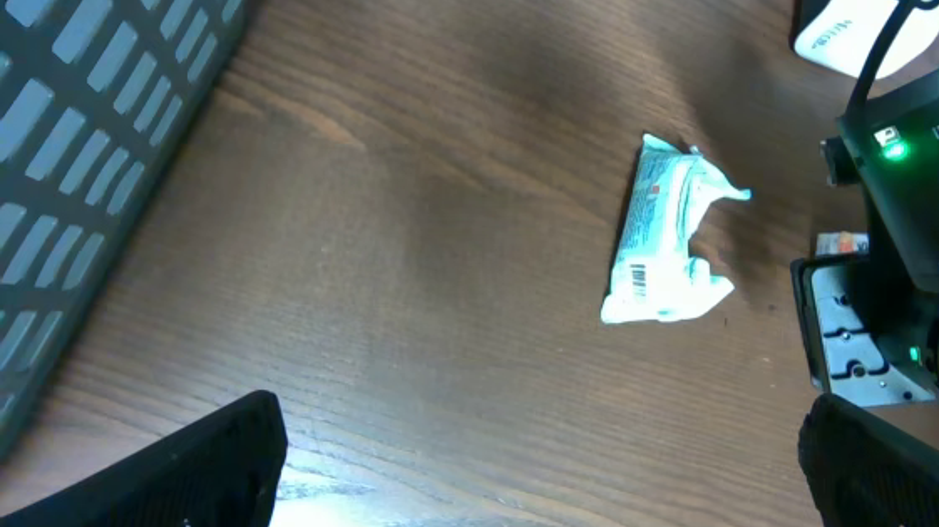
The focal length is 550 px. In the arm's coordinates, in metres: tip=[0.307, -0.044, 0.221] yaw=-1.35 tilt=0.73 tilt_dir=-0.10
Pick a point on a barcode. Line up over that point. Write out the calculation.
Barcode: pixel (638, 266)
Where the gripper would land: (428, 377)
Gap right in the picture ≈ 0.123 m
Gap up in the picture ≈ 0.067 m
Picture right, in the arm's axes = (cos(yaw), sin(yaw)) = (cos(-1.35), sin(-1.35)) = (0.219, -0.976)
Picture up, in the arm's axes = (-sin(yaw), cos(yaw)) = (0.976, 0.219)
Move = gap right · picture right + gap up · picture up = 0.123 · (0.219, -0.976) + 0.067 · (0.976, 0.219) = (0.092, -0.105) m
Goal = tip + move = (0.307, -0.044) + (0.092, -0.105) = (0.399, -0.149) m
Distance to move = √(0.092² + (-0.105)²) = 0.140 m
Lined up to begin with (within 0.02 m)? 0.140 ≥ 0.02, so no
